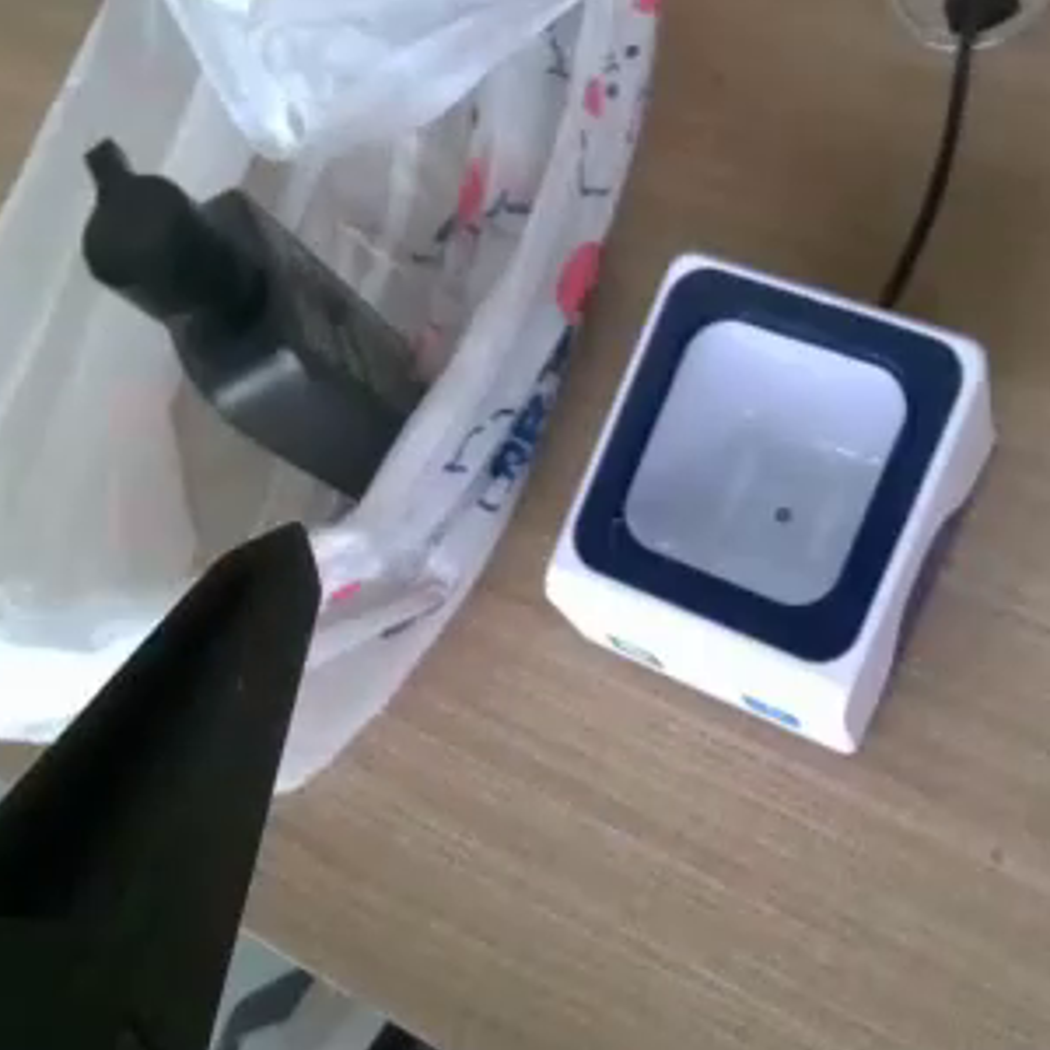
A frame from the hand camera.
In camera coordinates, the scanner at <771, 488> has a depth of 31.4 cm.
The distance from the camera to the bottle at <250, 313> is 31.1 cm.
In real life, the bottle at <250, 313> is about 10.6 cm long.
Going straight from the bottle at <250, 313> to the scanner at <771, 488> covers 15.0 cm.
